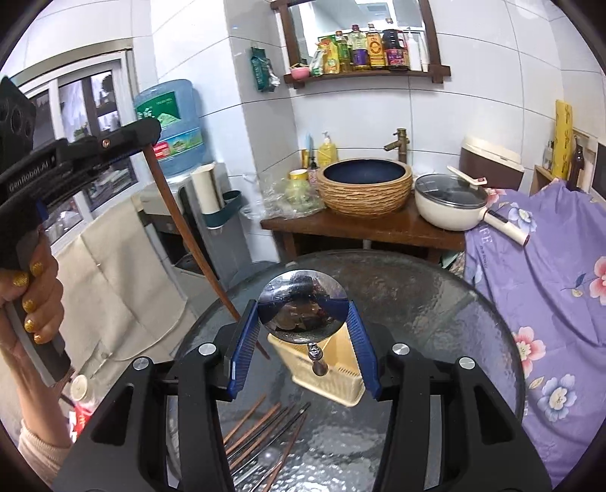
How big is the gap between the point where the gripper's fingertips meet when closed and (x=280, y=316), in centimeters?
1.5

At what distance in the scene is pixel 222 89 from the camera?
0.73 metres

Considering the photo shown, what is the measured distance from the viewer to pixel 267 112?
89.3 centimetres

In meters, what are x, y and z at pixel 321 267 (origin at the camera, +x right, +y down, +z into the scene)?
(0.054, 0.066, 0.659)

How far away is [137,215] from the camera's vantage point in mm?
884

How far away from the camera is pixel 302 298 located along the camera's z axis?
4.90 inches

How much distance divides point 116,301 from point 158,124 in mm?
1066

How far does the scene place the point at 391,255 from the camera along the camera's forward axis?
65.3 centimetres

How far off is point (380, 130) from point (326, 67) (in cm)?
38.8

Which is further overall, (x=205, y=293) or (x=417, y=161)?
(x=205, y=293)

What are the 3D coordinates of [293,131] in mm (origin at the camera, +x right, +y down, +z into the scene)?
(-46, -584, 1115)

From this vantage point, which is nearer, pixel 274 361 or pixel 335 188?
pixel 274 361

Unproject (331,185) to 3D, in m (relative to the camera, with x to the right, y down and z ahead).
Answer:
(0.101, -0.205, 0.787)

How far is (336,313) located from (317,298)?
0.01 metres

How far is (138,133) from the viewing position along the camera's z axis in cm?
10.5

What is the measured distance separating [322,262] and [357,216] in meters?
0.26

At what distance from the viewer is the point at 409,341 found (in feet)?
1.36

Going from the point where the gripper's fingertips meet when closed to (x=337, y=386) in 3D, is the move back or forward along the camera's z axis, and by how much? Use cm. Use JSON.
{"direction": "forward", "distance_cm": 16.4}

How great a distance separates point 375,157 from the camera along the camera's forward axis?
1.05m

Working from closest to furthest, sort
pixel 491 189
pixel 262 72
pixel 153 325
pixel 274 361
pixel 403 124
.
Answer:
pixel 274 361 → pixel 491 189 → pixel 262 72 → pixel 403 124 → pixel 153 325

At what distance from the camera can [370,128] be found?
978 mm

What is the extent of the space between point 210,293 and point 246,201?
0.46 metres

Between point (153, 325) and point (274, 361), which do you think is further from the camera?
point (153, 325)

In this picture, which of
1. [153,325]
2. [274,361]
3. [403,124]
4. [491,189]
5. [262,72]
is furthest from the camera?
[153,325]

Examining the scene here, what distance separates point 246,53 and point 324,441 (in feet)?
3.90

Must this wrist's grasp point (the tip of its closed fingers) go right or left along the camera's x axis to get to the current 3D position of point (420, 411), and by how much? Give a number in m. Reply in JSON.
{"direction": "right", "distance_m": 0.032}

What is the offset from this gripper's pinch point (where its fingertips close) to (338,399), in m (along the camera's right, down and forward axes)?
(0.062, 0.236, 0.212)
